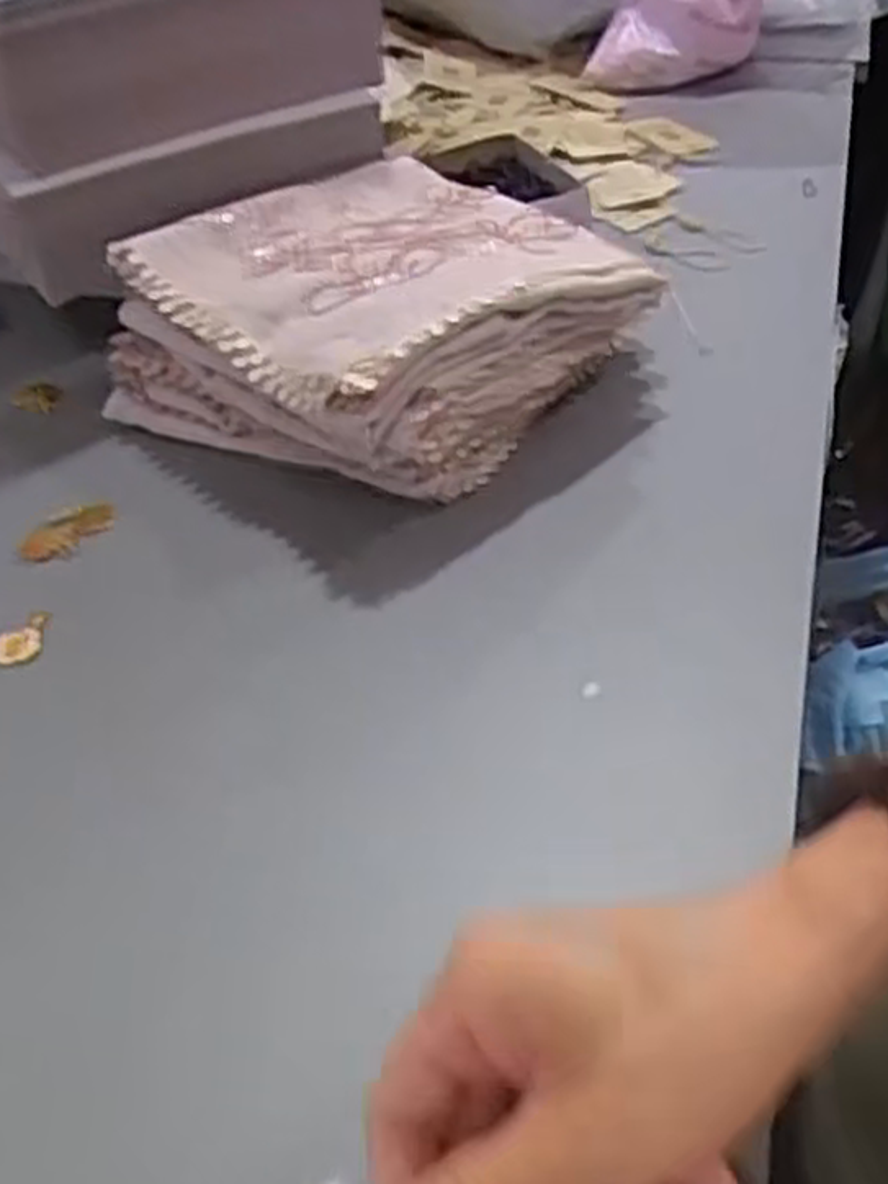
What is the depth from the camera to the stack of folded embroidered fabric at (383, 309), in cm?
59.9
